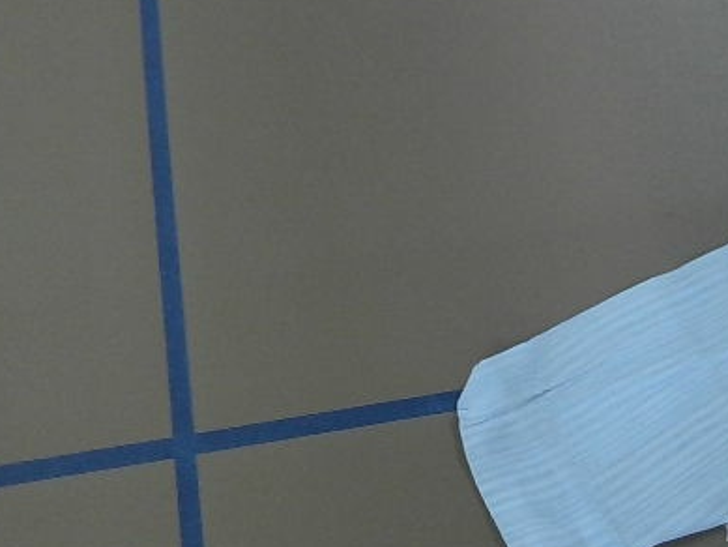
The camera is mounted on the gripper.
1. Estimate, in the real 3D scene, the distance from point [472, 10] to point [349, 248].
It comes to 0.157 m.
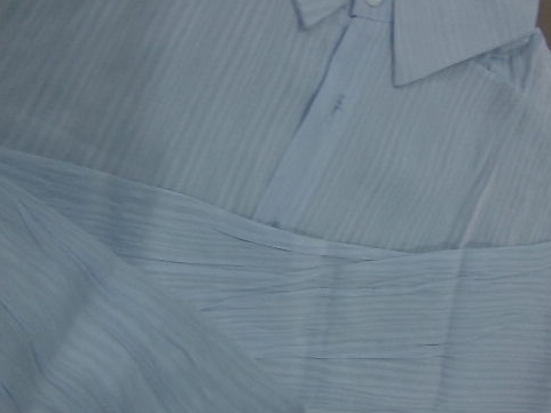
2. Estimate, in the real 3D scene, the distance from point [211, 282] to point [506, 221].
It comes to 0.200 m.
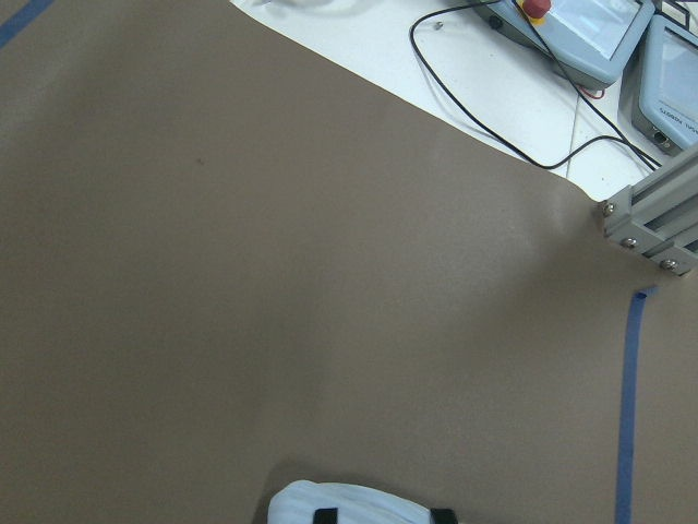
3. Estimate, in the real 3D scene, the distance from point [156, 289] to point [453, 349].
It comes to 0.153 m.
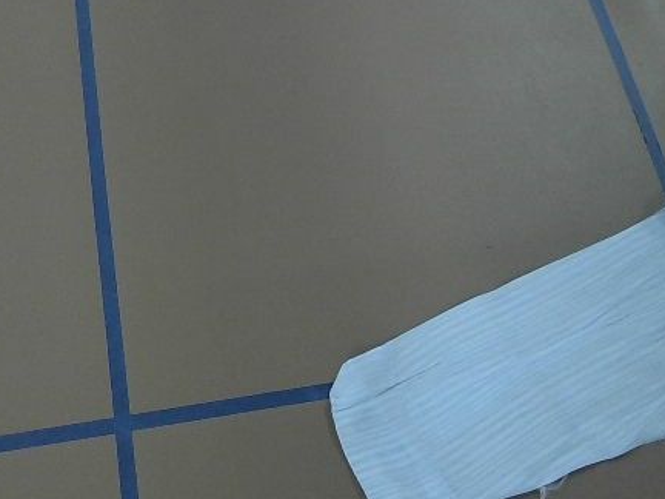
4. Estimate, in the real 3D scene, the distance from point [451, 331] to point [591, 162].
It comes to 0.173 m.
